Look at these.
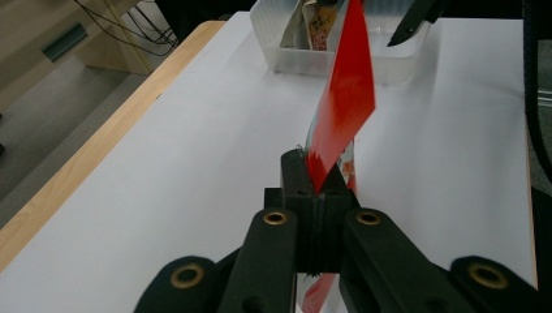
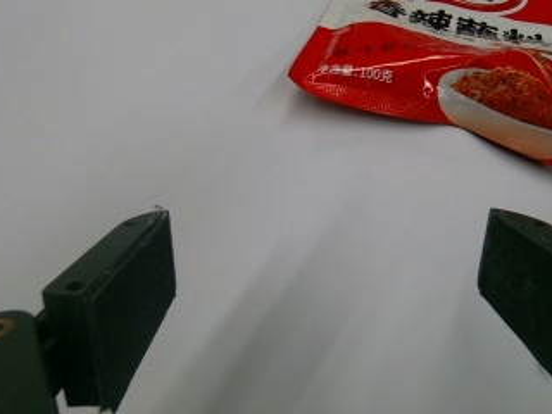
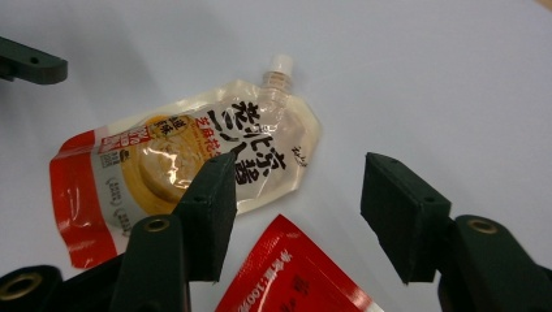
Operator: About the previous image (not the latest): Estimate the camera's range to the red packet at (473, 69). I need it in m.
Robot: ~0.174 m
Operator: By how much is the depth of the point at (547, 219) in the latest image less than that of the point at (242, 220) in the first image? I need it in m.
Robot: 0.127 m
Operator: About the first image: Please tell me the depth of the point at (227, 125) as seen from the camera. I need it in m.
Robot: ~0.393 m
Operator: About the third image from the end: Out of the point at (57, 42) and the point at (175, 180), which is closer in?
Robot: The point at (175, 180)
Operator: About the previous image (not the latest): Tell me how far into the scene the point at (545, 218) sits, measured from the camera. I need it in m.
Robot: ~0.162 m
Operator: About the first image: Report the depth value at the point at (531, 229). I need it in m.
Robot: ~0.249 m
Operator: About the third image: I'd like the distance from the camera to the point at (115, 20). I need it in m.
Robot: ~0.245 m
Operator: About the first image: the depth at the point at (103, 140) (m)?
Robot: ~0.453 m
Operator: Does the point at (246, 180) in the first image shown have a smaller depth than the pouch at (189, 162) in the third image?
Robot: No
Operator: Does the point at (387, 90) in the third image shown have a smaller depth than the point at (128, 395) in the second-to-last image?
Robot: No
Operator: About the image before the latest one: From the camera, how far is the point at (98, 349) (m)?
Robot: ~0.065 m
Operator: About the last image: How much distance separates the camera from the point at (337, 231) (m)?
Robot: ~0.170 m
